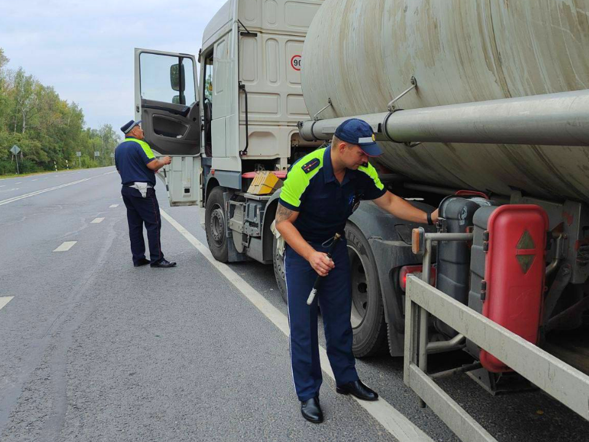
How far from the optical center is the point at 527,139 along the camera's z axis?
2166 millimetres

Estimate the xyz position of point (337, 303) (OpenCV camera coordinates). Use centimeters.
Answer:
(26, 50, 335)

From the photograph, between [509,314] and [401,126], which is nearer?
[509,314]

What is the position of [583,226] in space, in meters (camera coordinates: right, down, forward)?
(1.33, 0.03, 2.55)

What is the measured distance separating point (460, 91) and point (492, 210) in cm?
64

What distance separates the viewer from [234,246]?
7059mm

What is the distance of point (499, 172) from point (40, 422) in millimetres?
2923

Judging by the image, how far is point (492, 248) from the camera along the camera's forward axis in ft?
8.16

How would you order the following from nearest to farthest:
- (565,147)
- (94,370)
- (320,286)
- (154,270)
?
(565,147), (320,286), (94,370), (154,270)

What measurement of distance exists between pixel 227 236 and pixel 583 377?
221 inches

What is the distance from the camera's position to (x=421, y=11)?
290 cm

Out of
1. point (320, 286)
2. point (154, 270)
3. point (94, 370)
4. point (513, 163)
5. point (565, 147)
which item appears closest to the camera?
point (565, 147)

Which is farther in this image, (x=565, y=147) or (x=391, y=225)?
(x=391, y=225)

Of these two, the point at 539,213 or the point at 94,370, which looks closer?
the point at 539,213

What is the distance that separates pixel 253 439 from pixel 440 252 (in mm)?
1413

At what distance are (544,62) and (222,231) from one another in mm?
5540

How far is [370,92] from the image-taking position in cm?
363

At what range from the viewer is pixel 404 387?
11.7ft

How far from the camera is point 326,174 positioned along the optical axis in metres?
3.08

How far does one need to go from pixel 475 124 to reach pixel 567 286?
36.7 inches

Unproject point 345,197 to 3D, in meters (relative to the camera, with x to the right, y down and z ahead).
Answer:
(0.29, -0.13, 3.20)

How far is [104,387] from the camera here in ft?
12.0

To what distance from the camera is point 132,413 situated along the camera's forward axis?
3.29 meters
